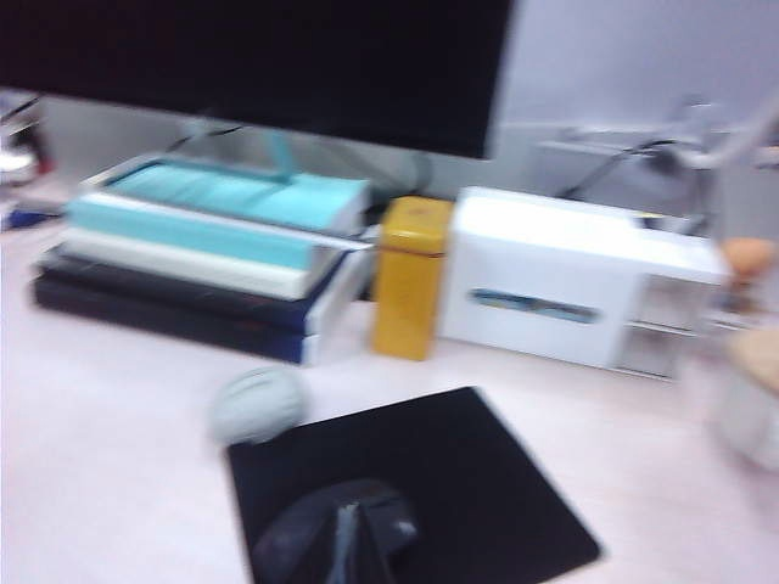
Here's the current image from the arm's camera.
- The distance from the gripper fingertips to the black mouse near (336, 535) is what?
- 0.4 in
